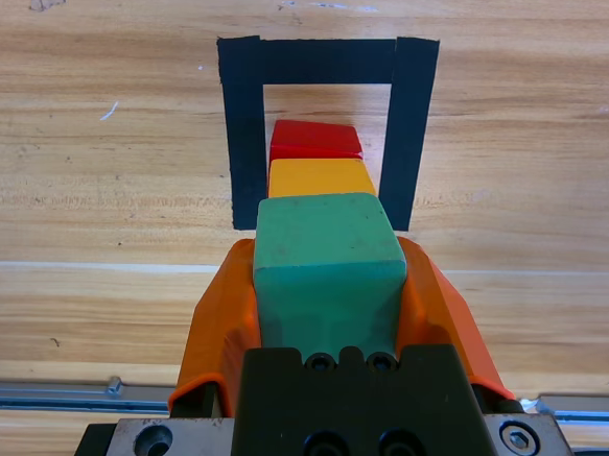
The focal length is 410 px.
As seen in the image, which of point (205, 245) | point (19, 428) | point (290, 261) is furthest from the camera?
point (19, 428)

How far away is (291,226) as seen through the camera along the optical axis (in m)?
0.124

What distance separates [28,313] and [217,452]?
27.2 centimetres

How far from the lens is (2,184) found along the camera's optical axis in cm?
22.9

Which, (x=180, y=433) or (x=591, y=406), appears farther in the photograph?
(x=591, y=406)

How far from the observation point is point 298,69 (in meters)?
0.196

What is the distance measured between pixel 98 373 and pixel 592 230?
13.78 inches

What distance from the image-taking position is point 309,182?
155 mm

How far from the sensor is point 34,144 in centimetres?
21.7

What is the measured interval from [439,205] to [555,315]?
4.84 inches

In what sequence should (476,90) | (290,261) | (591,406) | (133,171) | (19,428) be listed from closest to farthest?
(290,261), (476,90), (133,171), (591,406), (19,428)

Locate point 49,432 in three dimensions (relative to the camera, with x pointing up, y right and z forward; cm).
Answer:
(-17.9, -22.3, 35.1)

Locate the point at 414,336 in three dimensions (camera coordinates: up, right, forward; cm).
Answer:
(-2.8, 2.8, 10.5)

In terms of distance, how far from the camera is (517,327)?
27.9 centimetres

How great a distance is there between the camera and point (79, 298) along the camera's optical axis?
0.890 feet

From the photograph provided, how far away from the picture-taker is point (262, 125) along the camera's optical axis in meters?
0.211

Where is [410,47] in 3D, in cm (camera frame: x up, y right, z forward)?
(8.4, 4.9, 19.1)

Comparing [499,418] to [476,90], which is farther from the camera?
[476,90]

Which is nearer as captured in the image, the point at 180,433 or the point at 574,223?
the point at 180,433

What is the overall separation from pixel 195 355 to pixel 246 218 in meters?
0.150

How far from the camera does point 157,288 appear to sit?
0.266 m

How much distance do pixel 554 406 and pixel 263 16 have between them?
0.331 metres

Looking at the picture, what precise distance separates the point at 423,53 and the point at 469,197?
8.3 centimetres
